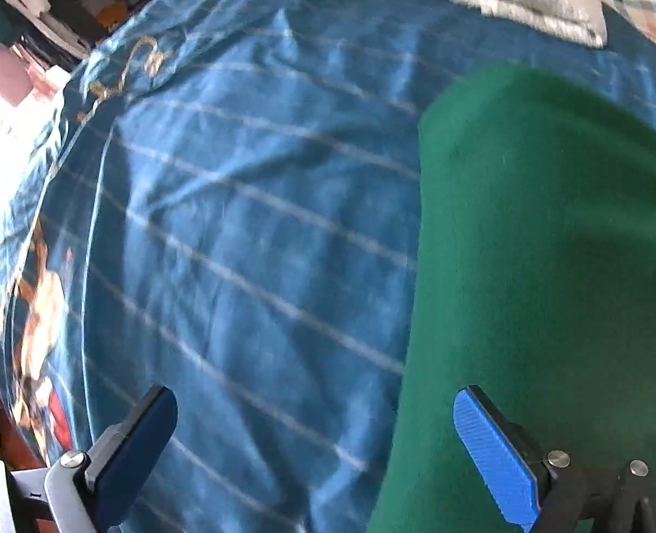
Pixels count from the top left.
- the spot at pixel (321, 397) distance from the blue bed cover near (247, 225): 13.9cm
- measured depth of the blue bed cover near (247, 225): 25.1cm
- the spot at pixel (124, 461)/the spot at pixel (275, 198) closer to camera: the spot at pixel (124, 461)
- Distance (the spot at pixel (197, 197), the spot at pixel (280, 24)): 24.9cm
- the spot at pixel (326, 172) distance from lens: 25.2cm
